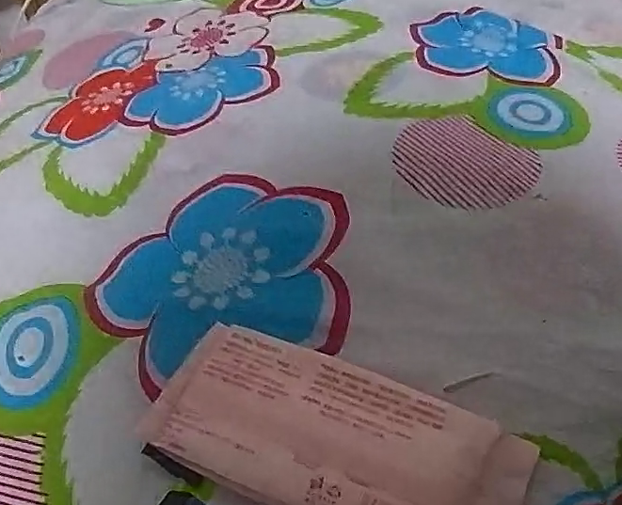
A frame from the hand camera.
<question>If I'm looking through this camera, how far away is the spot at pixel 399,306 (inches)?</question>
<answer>6.3 inches</answer>
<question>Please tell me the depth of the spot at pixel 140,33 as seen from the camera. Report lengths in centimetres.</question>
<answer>32.2 centimetres</answer>
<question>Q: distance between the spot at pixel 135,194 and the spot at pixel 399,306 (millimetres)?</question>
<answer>112 millimetres</answer>
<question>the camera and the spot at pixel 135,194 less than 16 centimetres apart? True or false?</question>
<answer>false</answer>
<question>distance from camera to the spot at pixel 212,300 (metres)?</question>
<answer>0.171 metres</answer>
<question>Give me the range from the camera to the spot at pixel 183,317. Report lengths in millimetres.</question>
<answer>168 millimetres</answer>
